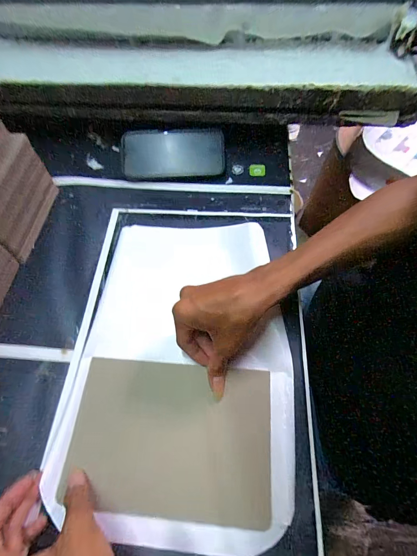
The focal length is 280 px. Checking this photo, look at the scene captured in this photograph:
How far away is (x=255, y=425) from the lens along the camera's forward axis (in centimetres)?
30.7

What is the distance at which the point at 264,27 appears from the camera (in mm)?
427

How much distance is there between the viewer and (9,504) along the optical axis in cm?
25.2

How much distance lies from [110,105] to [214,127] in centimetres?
16.9

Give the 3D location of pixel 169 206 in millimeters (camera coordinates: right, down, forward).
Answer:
(-63, -115, 451)

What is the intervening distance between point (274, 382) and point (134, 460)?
17.0 cm

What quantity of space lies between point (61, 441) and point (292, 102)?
1.766 feet

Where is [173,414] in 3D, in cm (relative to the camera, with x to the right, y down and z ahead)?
(-3.8, 15.0, 31.0)

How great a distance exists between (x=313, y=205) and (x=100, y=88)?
563 millimetres

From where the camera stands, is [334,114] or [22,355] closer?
[22,355]

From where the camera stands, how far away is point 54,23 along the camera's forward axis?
48.0 centimetres

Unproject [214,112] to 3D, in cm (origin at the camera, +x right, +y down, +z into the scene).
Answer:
(1.0, -26.4, 44.8)

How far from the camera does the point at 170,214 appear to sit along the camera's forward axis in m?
0.44

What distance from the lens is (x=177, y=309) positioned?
0.951 ft

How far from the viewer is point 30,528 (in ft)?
0.86

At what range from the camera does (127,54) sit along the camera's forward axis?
49.3 centimetres

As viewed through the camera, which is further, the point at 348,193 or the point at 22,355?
the point at 348,193

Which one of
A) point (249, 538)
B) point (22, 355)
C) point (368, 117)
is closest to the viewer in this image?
point (249, 538)

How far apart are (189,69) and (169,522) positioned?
25.41 inches

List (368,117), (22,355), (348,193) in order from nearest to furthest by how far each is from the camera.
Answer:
(22,355), (368,117), (348,193)

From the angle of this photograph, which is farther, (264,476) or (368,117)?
(368,117)

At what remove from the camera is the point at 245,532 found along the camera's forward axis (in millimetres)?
264

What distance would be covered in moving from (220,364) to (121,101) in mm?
422
